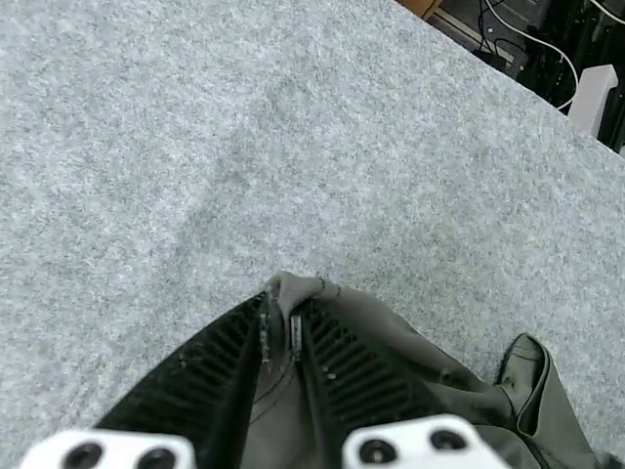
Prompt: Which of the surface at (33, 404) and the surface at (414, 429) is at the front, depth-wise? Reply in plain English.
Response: Closer: the surface at (414, 429)

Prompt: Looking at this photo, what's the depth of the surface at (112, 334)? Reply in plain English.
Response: It's about 260 mm away.

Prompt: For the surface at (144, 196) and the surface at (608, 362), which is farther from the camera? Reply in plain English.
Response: It would be the surface at (608, 362).

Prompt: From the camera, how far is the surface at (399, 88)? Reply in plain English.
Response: Its depth is about 350 mm.

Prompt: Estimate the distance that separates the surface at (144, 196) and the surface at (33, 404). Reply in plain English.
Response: About 131 mm, straight-line.

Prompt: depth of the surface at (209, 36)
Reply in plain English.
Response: 316 mm.

